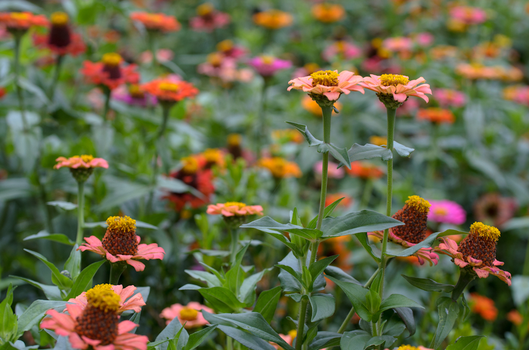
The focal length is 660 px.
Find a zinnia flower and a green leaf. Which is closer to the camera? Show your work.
Zinnia flower: pixel (96, 324), depth: about 34.9 cm
Green leaf: pixel (357, 223), depth: about 39.9 cm
Depths: 34.9 < 39.9
Closer: zinnia flower
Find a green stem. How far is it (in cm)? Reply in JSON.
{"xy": [17, 81], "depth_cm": 68.1}
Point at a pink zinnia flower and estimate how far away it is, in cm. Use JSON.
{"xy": [123, 243], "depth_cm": 41.2}
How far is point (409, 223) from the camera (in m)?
0.429
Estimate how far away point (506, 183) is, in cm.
95.9
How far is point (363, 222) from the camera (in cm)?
39.8
